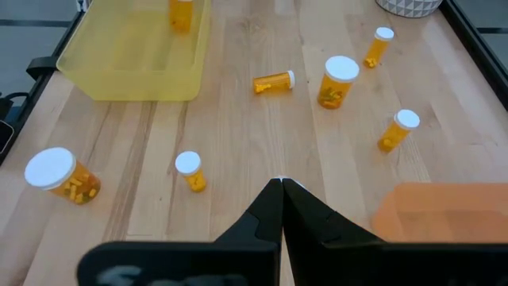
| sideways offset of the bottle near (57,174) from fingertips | 21.0 cm to the left |
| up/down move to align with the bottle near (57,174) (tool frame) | 6.3 cm down |
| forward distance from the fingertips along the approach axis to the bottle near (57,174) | 13.3 cm |
